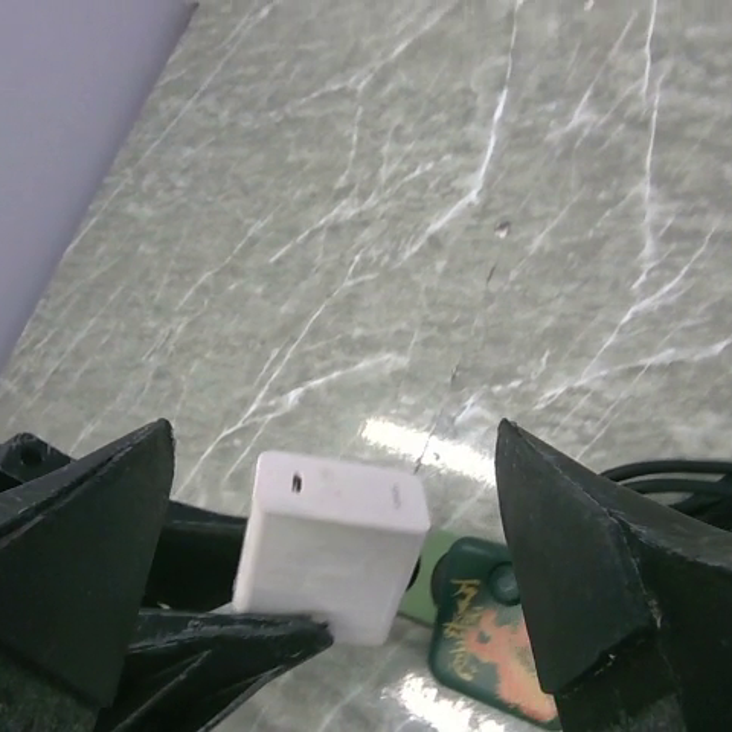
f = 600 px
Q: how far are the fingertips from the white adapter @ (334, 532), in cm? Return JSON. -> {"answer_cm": 4.3}
